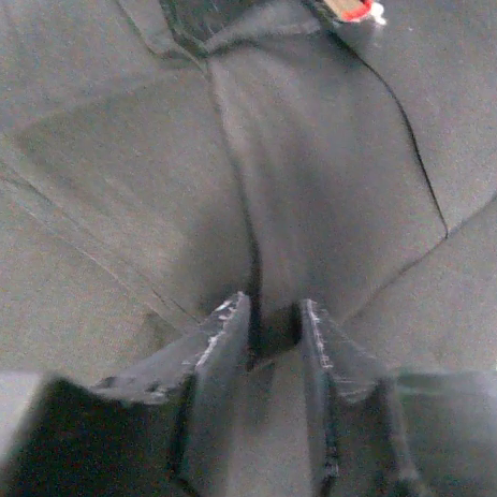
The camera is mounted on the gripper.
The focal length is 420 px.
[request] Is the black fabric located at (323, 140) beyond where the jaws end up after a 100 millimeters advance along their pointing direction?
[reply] nope
